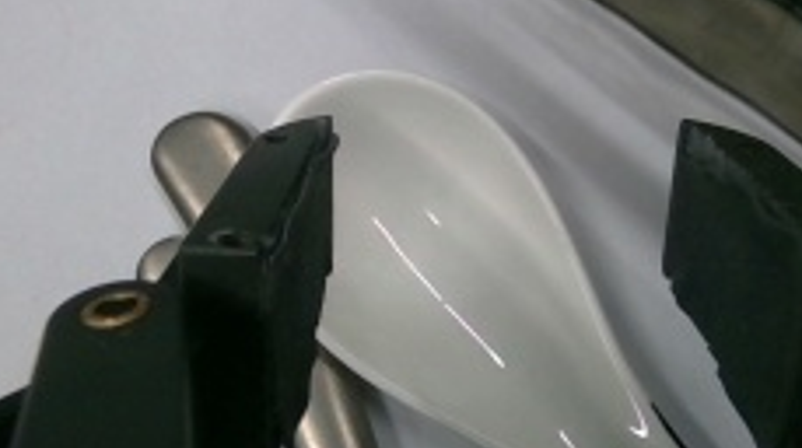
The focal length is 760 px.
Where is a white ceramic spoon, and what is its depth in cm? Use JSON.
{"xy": [467, 320], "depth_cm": 10.4}
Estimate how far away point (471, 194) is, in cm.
11.4
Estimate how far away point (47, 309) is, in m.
0.133
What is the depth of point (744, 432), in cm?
11.0
